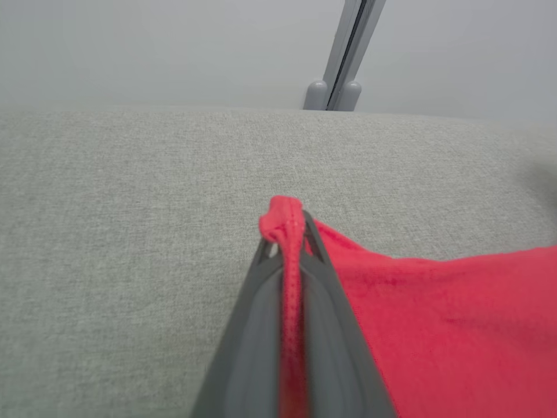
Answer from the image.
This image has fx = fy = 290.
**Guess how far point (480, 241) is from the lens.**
About 7.4in from the camera.

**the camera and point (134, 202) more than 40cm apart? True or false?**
False.

